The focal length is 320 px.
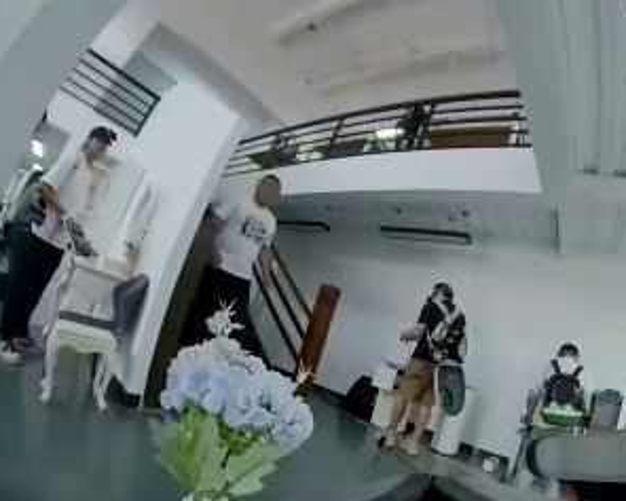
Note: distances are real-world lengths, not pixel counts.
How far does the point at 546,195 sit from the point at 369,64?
5.047m

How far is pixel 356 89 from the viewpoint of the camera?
668.7cm

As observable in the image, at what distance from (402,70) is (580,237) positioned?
15.402 feet

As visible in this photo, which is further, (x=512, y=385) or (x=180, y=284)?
(x=512, y=385)

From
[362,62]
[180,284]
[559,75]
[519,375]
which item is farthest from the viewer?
[362,62]

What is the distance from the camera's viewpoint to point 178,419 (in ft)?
0.929

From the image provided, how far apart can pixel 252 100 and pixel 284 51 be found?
1.230 metres

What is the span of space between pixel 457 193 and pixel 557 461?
2.798 metres

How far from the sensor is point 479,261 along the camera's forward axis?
3.332 metres

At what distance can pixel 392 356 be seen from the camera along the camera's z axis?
3.566m

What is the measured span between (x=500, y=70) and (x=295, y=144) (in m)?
3.525

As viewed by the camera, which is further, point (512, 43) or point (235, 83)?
point (235, 83)

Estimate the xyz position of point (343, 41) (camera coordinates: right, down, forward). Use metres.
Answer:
(0.328, -3.840, 5.697)

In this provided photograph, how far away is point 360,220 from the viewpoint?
14.761ft

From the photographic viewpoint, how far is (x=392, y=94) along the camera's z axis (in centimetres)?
605.4

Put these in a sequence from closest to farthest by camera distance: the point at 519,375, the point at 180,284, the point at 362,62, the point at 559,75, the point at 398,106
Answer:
1. the point at 559,75
2. the point at 180,284
3. the point at 519,375
4. the point at 398,106
5. the point at 362,62

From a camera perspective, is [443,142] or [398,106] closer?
[443,142]

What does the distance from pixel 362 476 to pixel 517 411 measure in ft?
5.617

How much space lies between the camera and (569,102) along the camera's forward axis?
1.444m

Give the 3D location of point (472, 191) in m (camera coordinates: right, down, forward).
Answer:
(1.279, -0.544, 2.469)

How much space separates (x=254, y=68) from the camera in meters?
6.125

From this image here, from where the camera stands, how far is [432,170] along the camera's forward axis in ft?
9.277

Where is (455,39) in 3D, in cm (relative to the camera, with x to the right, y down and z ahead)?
(199.4, -355.2, 459.0)
